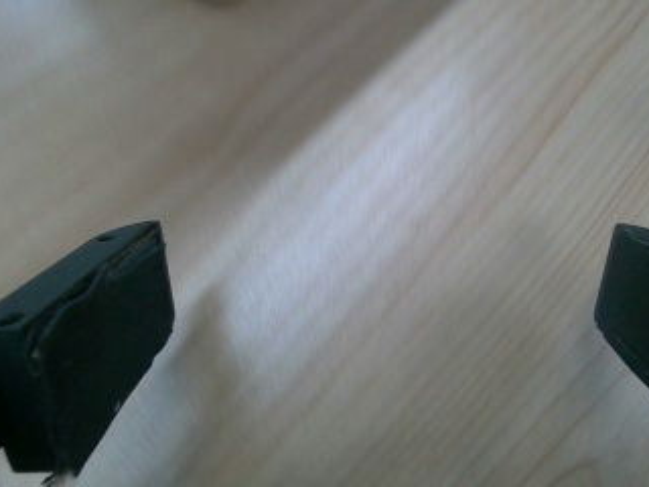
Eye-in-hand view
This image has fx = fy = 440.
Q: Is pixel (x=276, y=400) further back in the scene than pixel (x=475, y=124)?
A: no
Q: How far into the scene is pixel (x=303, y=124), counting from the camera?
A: Seen from the camera, pixel (x=303, y=124) lies at a depth of 5.1 in.
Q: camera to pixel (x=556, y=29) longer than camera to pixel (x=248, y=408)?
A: yes
